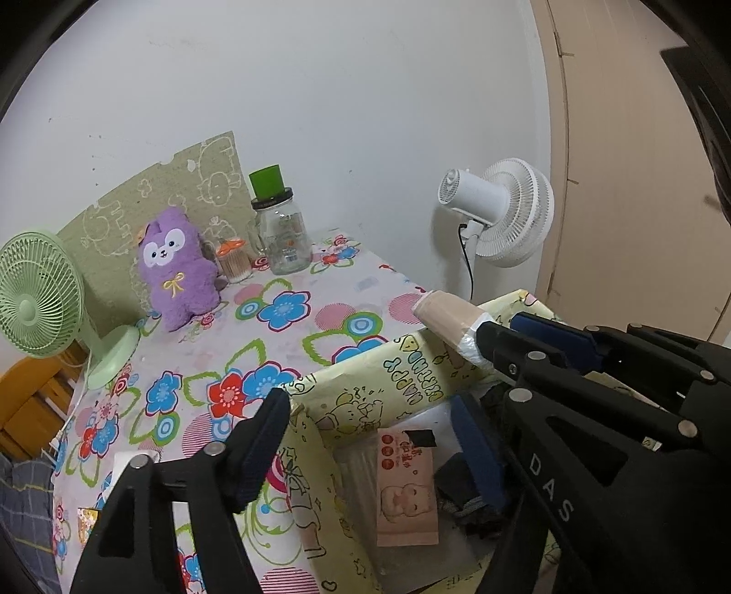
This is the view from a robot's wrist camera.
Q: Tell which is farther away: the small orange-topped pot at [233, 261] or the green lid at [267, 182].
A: The small orange-topped pot.
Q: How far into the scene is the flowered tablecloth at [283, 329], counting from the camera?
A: 36.6 cm.
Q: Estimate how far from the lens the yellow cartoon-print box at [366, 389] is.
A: 17.9 cm.
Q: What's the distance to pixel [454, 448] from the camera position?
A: 18.8 cm.
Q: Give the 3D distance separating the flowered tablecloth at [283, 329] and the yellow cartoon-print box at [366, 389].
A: 22.0 cm.
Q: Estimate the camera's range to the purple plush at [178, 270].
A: 39.4 cm.
